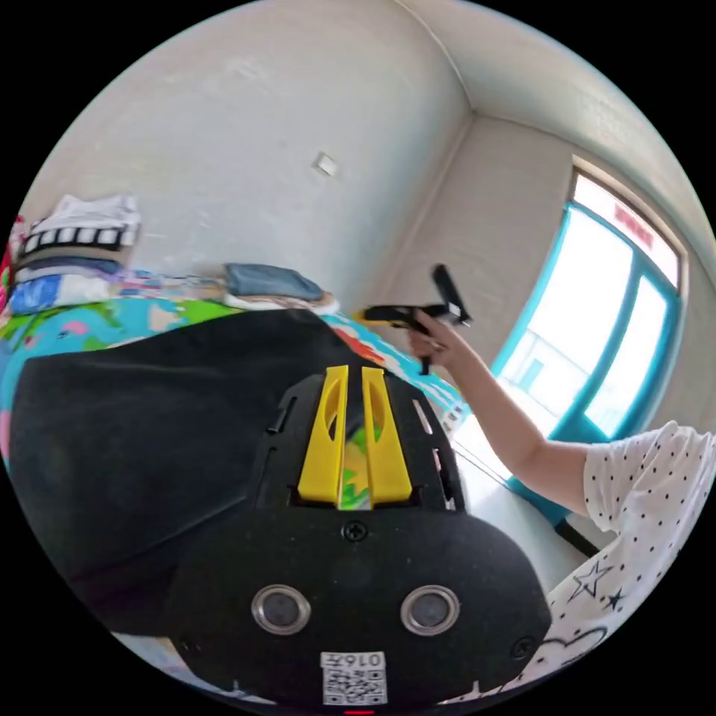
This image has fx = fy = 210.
Check if the spot at (503,306) is closer to camera than the spot at (184,330).
Options: Yes | No
No
Calculate the distance from the spot at (275,474) to the spot at (240,203).
Options: 189.0 centimeters | 33.0 centimeters | 105.7 centimeters | 59.1 centimeters
105.7 centimeters
Checking: how far is the spot at (275,474) from my camera right now?
Options: 11.4 centimeters | 6.3 centimeters
6.3 centimeters
Measured from the camera, is the spot at (465,274) farther than the spot at (287,459)?
Options: Yes | No
Yes
Which sits closer to the camera, the spot at (512,243) or the spot at (240,203), in this frame?
Options: the spot at (240,203) | the spot at (512,243)
the spot at (240,203)
